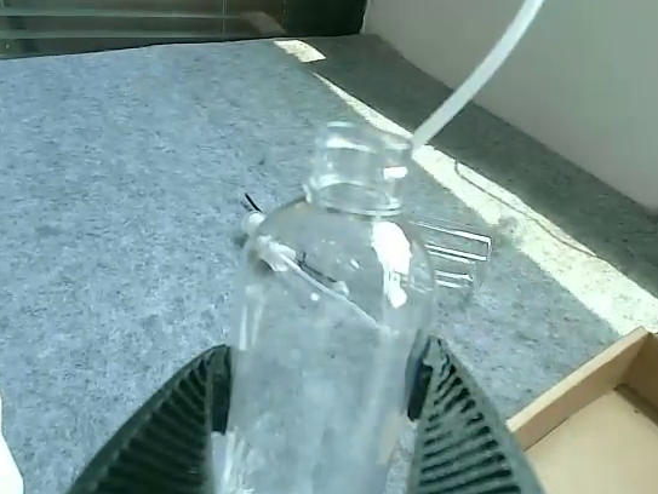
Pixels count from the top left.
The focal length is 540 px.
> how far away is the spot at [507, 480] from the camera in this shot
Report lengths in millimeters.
Around 83mm
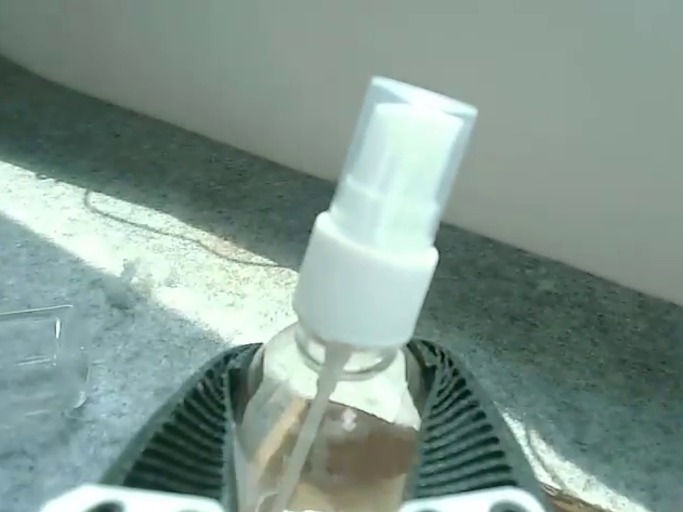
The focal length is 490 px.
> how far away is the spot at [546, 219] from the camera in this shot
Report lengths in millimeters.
Around 306mm
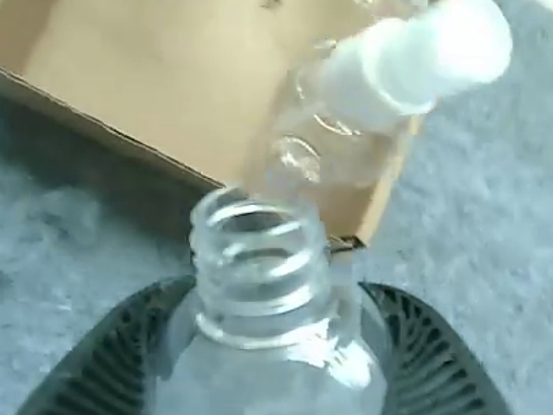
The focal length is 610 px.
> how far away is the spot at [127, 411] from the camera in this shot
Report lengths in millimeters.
Around 91mm
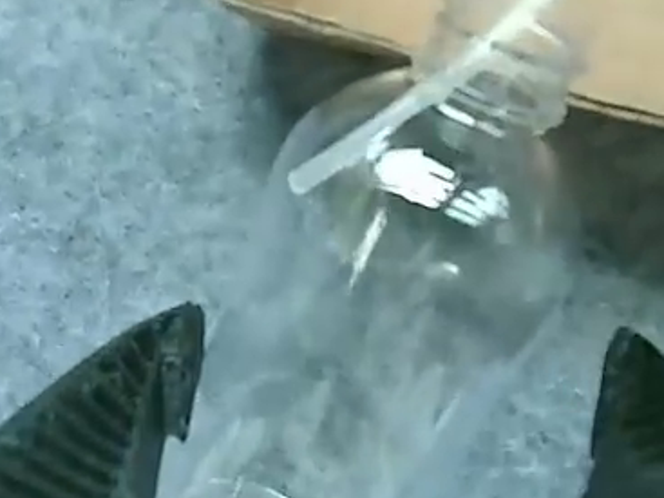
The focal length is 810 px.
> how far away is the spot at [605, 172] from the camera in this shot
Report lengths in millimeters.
Around 144mm
